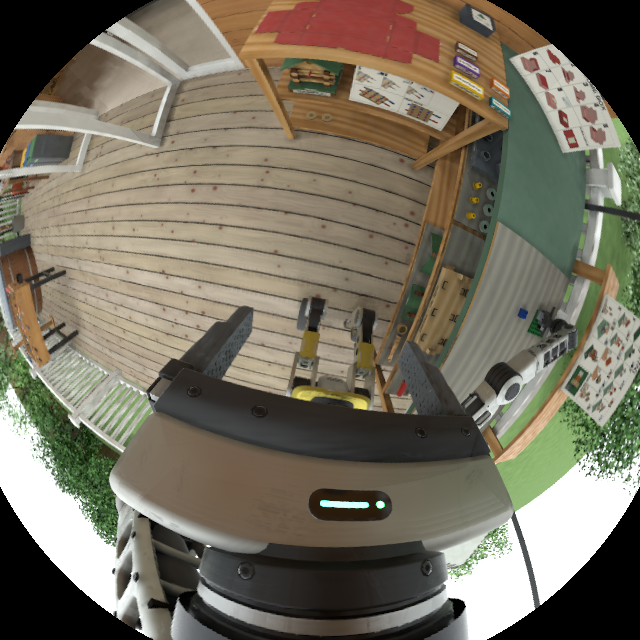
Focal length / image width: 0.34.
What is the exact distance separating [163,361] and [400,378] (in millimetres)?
2125

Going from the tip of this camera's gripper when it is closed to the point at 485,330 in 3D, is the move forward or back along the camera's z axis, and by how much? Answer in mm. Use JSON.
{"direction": "forward", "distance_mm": 407}

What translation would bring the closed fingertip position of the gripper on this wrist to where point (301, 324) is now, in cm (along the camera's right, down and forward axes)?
(-11.8, 1.5, 114.6)

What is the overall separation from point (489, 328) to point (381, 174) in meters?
1.068

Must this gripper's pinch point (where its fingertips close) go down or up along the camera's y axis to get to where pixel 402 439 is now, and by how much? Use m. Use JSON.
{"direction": "down", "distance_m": 0.024}

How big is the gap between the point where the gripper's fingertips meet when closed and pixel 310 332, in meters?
0.747

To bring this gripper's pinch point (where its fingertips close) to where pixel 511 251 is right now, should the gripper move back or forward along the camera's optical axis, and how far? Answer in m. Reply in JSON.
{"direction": "forward", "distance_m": 0.296}

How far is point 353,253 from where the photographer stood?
130.5 centimetres

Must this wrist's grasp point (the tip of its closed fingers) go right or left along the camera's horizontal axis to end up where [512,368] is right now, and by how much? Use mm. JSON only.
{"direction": "right", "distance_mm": 446}

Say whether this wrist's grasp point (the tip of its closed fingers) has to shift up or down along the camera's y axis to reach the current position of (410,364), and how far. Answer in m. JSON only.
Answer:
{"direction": "down", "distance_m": 0.018}

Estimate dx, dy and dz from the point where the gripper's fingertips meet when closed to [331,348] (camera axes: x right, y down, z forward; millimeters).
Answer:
(78, 199, 1447)

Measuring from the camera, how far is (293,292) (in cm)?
143.0

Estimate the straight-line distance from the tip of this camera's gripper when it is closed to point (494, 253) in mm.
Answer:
611

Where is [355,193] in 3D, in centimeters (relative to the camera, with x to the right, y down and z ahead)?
(21.4, -76.2, 114.6)

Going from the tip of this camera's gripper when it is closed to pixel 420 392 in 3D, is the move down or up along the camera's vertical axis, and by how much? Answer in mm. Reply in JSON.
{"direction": "down", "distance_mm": 31}

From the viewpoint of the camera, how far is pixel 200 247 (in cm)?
131.1

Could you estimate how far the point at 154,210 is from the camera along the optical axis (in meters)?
1.178

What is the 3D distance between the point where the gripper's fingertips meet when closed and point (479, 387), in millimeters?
485

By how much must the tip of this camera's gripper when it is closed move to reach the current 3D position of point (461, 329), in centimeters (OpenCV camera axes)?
(42.2, 1.7, 41.1)

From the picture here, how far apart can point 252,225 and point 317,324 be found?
81.6 centimetres
